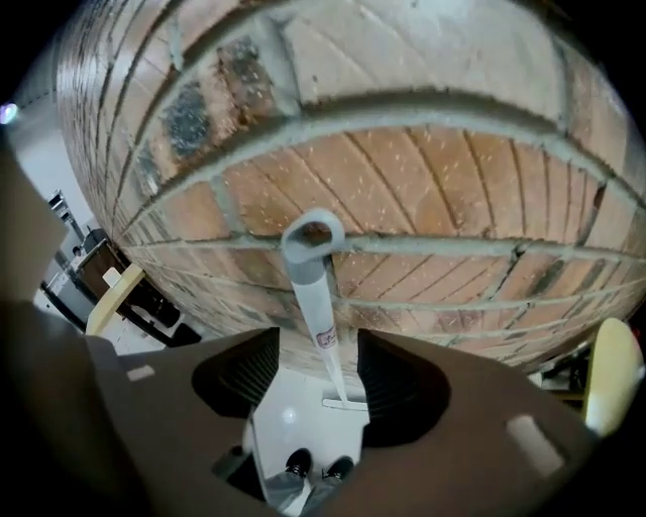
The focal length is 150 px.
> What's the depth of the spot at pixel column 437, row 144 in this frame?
4.1 centimetres
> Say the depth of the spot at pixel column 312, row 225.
8.8 centimetres
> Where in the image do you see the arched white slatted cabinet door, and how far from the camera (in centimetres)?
This image doesn't seem to have an arched white slatted cabinet door in it.
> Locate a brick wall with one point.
column 434, row 192
